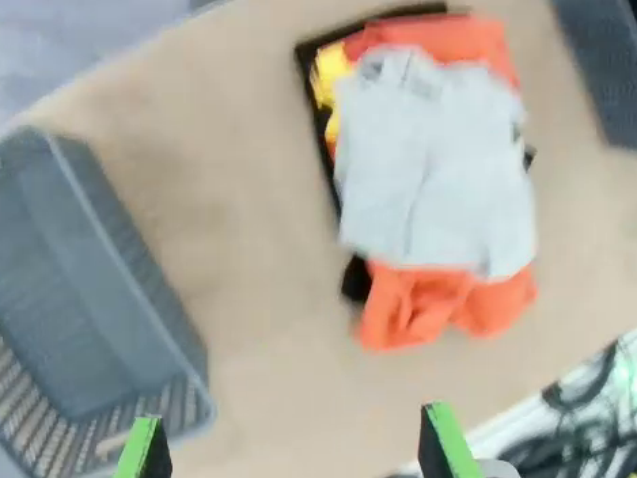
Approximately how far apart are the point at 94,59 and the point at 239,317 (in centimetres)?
106.2

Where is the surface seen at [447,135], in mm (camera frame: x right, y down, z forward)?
(103, -83, 378)

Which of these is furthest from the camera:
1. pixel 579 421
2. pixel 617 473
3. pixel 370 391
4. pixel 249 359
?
pixel 617 473

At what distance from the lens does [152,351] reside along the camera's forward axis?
50.0cm

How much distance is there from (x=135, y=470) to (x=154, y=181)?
40.1 cm

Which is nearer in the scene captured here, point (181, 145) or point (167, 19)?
point (181, 145)

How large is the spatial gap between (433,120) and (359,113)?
0.059 m

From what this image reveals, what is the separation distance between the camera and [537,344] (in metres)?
0.585

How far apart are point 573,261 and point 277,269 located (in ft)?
1.226

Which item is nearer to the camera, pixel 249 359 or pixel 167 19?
pixel 249 359

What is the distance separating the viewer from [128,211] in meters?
0.470

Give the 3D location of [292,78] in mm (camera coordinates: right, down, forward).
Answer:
(-24, -161, 473)

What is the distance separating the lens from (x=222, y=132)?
1.549ft

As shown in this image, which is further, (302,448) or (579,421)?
(579,421)

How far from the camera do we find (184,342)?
1.406ft

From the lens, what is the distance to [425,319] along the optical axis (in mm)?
486

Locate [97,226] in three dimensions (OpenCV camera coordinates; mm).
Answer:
(-168, -11, 348)

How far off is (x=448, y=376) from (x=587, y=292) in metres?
0.222

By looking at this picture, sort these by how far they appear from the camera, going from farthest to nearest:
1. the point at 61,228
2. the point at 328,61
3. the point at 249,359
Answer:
the point at 249,359, the point at 61,228, the point at 328,61

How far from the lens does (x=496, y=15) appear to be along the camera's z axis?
0.493 meters

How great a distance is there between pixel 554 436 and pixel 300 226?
0.654 meters

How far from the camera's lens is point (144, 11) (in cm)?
121.1

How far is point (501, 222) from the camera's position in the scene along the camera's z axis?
0.413 meters
